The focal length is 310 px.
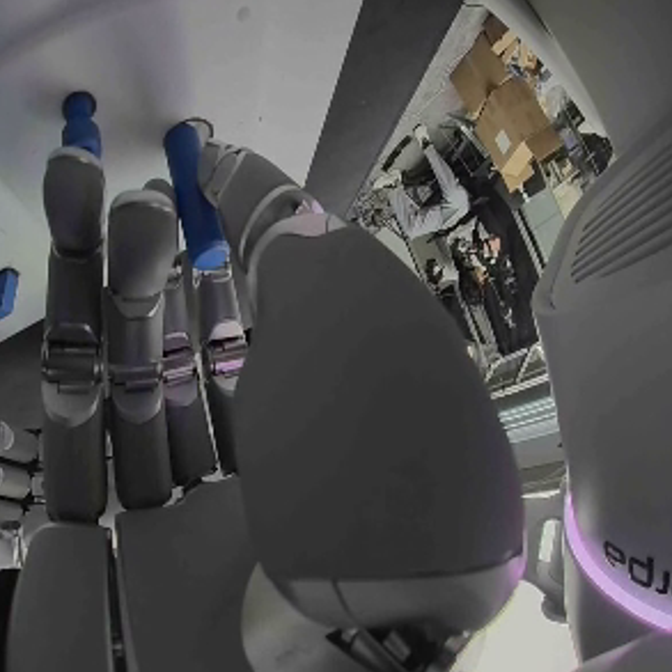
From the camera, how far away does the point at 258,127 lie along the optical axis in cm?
13.5

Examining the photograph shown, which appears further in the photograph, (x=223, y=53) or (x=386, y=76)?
(x=386, y=76)

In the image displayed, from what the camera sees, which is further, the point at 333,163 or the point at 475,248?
the point at 475,248

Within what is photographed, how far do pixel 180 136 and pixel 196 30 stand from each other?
0.04 meters

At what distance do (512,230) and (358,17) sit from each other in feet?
8.99

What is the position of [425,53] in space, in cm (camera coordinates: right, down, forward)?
(6.4, -14.0, 16.2)

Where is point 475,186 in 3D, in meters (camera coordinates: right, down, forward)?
(1.201, -0.949, 2.352)

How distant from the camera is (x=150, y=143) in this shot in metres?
0.10

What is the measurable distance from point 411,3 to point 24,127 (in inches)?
7.02

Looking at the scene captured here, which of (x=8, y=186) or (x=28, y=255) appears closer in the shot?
(x=8, y=186)

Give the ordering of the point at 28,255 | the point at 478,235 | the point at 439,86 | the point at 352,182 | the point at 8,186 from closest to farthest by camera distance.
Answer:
the point at 8,186 < the point at 28,255 < the point at 352,182 < the point at 439,86 < the point at 478,235

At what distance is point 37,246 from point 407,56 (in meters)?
0.22

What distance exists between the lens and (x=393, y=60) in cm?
15.3

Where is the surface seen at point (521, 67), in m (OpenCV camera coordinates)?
(1.325, -1.354, 1.584)

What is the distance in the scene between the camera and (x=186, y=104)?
0.10 m

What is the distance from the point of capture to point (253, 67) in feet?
0.33

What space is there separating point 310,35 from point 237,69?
0.04m

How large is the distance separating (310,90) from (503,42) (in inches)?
82.93

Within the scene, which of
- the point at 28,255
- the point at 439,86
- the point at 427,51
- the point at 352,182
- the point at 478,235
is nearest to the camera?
the point at 28,255

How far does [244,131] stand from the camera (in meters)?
0.13

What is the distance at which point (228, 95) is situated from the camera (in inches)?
4.14

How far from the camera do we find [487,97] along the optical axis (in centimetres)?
167.0

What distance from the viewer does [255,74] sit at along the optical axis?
10.5cm
